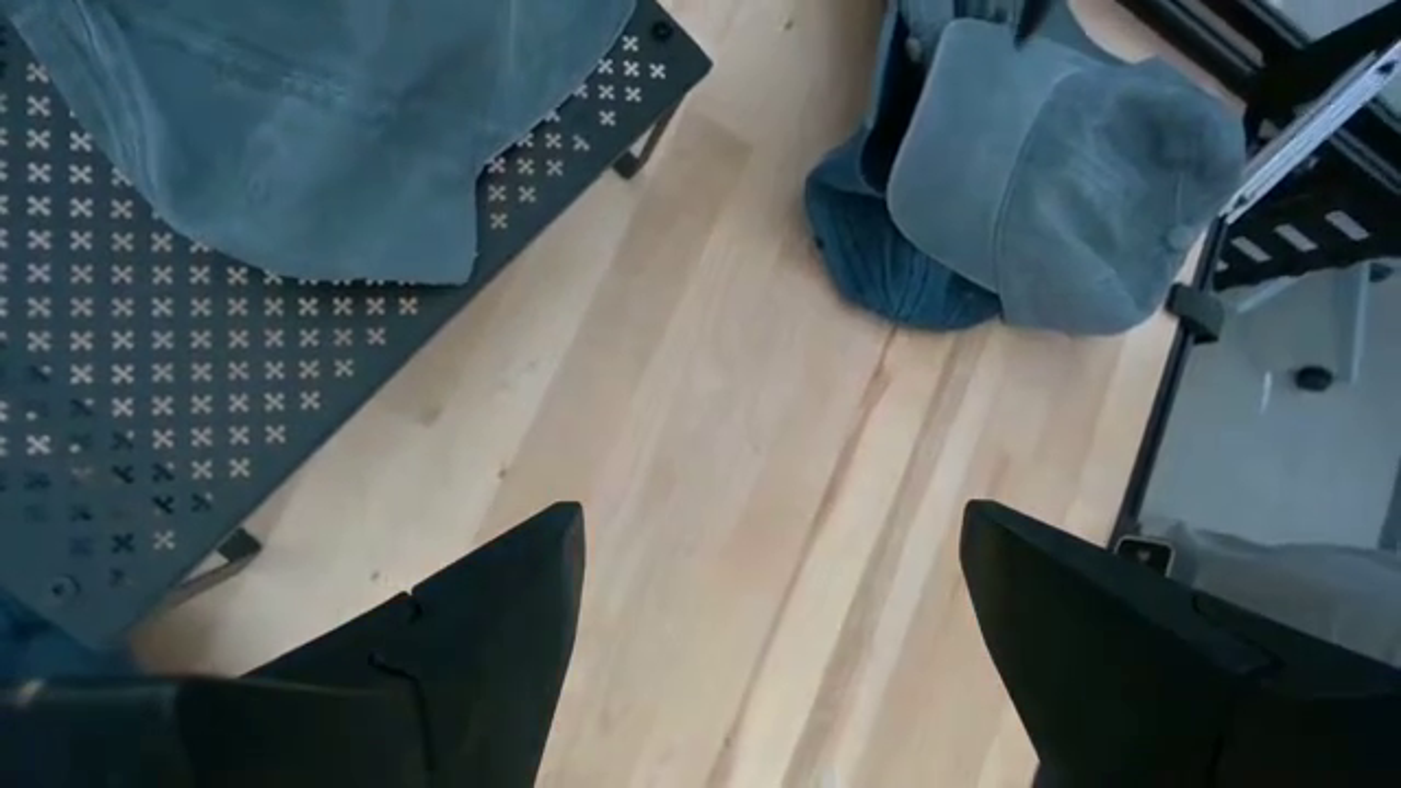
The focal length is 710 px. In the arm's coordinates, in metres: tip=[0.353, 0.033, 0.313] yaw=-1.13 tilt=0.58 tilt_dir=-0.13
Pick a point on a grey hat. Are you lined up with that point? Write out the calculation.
Grey hat: pixel (331, 110)
Spot straight below the gripper: (540, 500)
Error right in the image ≈ -0.086 m
Error up in the image ≈ 0.117 m
Image right, in the arm's axes = (cos(yaw), sin(yaw)) = (cos(-1.13), sin(-1.13)) = (0.427, -0.904)
Image up, in the arm's axes = (-sin(yaw), cos(yaw)) = (0.904, 0.427)
Move = error right · image right + error up · image up = -0.086 · (0.427, -0.904) + 0.117 · (0.904, 0.427) = (0.069, 0.128) m
New position = tip + move = (0.353, 0.033) + (0.069, 0.128) = (0.422, 0.161) m
Length of the move = √(0.069² + 0.128²) = 0.145 m
Lined up (within 0.02 m)? 0.145 ≥ 0.02, so no
